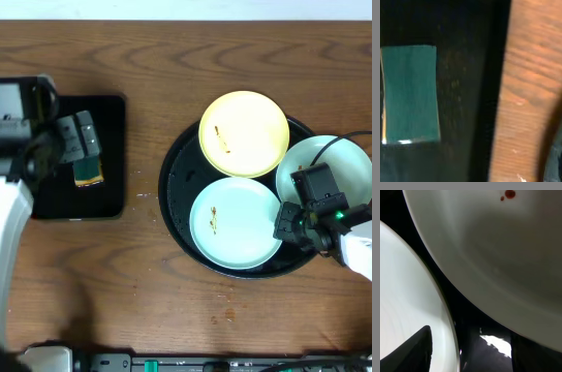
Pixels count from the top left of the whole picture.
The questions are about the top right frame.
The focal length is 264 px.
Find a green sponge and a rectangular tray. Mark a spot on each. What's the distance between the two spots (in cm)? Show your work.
Green sponge: pixel (410, 93), depth ≈ 24.4 cm
Rectangular tray: pixel (483, 22), depth ≈ 29.9 cm
Gap in the image plane ≈ 10.7 cm
Depth gap = 29.9 − 24.4 = 5.5 cm
Total distance = √(gap in the image plane² + depth gap²) = √(10.7² + 5.5²) = 12.0 cm
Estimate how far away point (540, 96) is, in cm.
30.1
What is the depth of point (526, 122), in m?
0.294
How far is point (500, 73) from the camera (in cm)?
25.7
